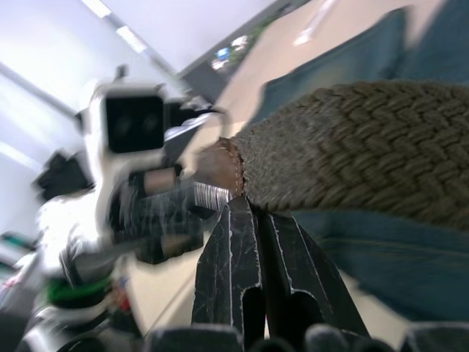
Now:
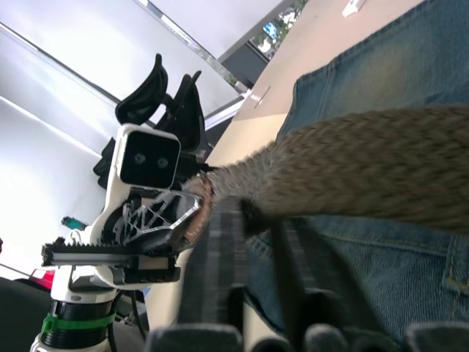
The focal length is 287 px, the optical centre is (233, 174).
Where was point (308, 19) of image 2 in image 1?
[265, 41]
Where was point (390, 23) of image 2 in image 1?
[332, 48]
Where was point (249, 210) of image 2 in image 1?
on the gripper
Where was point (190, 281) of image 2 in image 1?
on the gripper
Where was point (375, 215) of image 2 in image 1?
on the gripper
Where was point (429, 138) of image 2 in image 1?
on the gripper
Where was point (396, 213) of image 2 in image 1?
on the gripper
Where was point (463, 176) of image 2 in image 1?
on the gripper
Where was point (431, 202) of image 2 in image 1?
on the gripper
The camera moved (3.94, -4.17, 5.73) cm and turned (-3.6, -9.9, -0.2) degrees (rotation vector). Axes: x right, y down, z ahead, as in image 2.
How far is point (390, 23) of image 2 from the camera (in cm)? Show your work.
Match in image 1: (332, 48)
Lens distortion: small
Without the rotation = (332, 48) rotated by (3.6, 9.9, 0.2) degrees = (397, 15)
Disparity in y = 15 - 23 = -8 px, too small to triangulate
Estimated depth ≈ 34.0 cm
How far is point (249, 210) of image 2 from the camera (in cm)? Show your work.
Match in image 1: it moves with the camera, so can't triangulate
Estimated depth ≈ 8.7 cm
